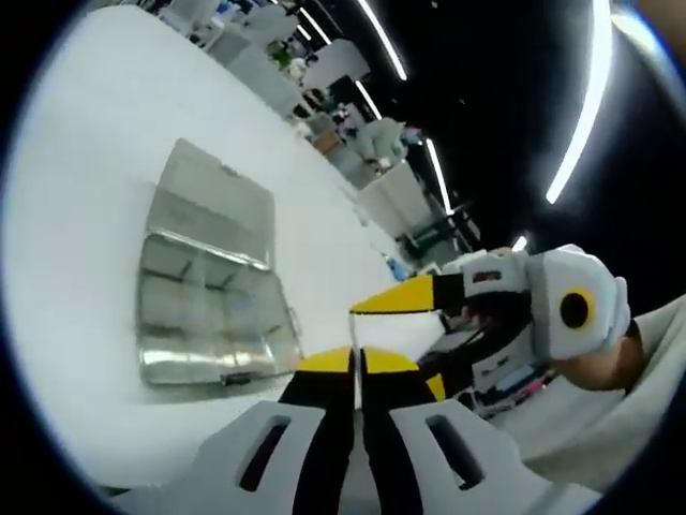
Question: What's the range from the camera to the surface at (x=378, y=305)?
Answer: Close to 12.6 centimeters.

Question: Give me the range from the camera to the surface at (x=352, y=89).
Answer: 319.2 centimeters or so.

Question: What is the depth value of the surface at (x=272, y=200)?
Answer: About 30.8 centimeters.

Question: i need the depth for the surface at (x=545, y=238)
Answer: Estimated at 291.8 centimeters.

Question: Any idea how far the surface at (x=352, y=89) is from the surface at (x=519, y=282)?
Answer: Just about 411.5 centimeters.

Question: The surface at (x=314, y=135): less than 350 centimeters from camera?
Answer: yes

